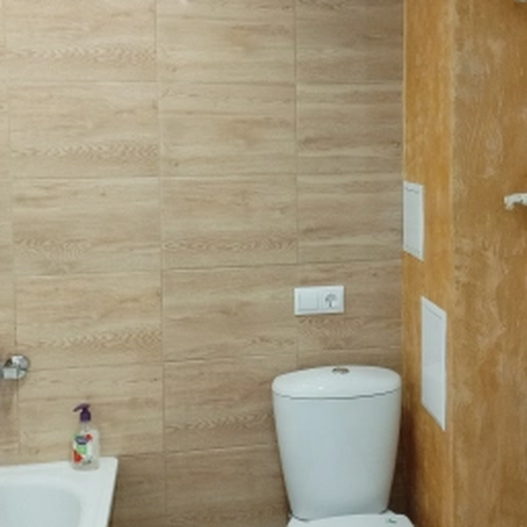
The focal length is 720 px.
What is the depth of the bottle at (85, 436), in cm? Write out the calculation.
Opposite edges: (85, 403), (85, 469)
Actual size ≈ 18.6 cm
Apparent size = 469 - 403 = 66 px
Distance from the camera = focal length · actual size / apparent size = 720 · 18.6 / 66 = 202.9 cm
